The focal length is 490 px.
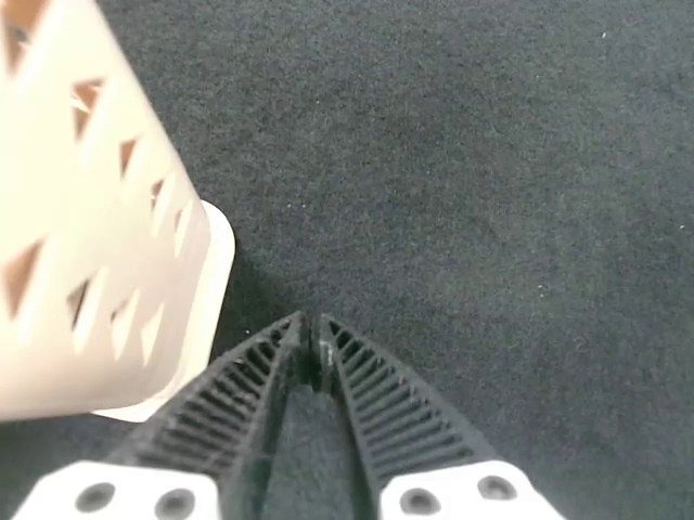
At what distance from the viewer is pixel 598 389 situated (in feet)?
0.531

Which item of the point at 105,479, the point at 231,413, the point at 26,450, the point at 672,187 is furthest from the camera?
the point at 672,187

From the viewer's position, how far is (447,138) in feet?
0.603

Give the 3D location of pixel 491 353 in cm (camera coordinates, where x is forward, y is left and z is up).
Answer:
(16.2, -4.5, -3.1)

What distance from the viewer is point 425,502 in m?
0.076

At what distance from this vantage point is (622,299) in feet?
0.563

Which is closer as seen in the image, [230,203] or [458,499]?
[458,499]

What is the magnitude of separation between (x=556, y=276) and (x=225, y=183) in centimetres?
12.1

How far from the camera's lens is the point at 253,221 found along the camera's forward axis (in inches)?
6.63

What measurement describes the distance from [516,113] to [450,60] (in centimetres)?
3.4

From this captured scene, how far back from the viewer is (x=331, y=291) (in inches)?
6.45

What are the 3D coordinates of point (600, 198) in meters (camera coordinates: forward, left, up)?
(0.182, -0.091, 0.023)

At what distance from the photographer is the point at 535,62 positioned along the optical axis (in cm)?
19.7

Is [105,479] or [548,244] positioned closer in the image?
[105,479]

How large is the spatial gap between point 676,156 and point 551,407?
0.365 feet

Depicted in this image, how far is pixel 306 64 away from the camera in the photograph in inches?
7.39

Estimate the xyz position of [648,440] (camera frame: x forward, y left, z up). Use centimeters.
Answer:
(15.9, -9.5, -5.8)

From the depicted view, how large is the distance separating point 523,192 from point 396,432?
0.388 ft

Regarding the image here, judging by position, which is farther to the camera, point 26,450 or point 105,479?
point 26,450

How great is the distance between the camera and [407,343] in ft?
0.528

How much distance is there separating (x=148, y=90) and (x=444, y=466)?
0.535ft

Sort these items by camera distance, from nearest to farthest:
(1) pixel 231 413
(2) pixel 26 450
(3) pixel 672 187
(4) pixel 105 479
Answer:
(4) pixel 105 479 → (1) pixel 231 413 → (2) pixel 26 450 → (3) pixel 672 187

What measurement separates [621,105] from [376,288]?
0.409 feet
